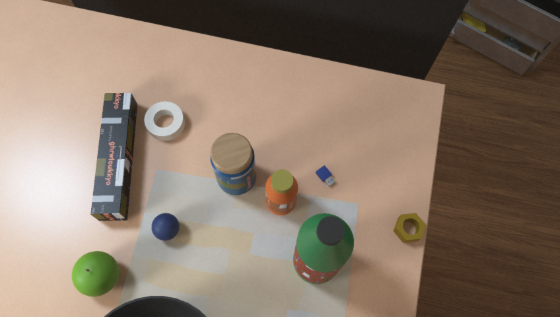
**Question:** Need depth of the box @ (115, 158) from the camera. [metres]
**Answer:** 0.73

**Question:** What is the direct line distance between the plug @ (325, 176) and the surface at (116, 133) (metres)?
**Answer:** 0.32

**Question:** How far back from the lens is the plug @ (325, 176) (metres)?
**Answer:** 0.75

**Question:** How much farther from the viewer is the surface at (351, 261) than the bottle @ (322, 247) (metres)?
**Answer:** 0.16

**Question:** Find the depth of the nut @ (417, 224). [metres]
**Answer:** 0.72

